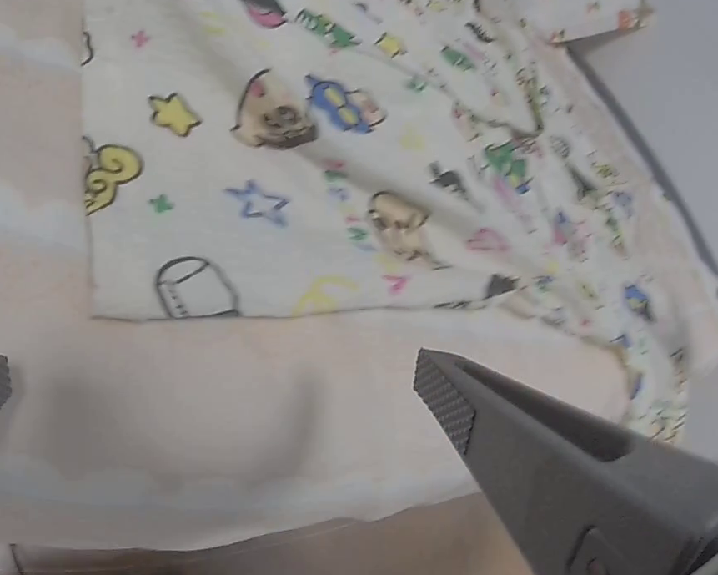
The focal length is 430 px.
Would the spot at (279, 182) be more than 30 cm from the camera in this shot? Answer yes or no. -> no
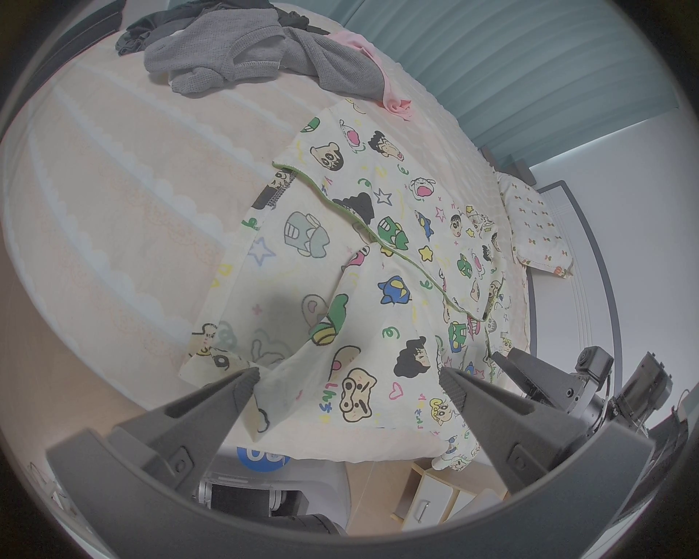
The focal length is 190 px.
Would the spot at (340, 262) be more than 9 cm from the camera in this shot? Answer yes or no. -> yes
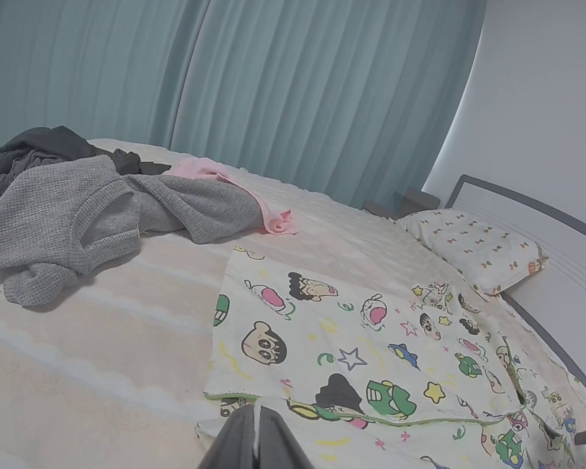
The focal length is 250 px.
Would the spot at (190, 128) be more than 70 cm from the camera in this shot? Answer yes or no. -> yes
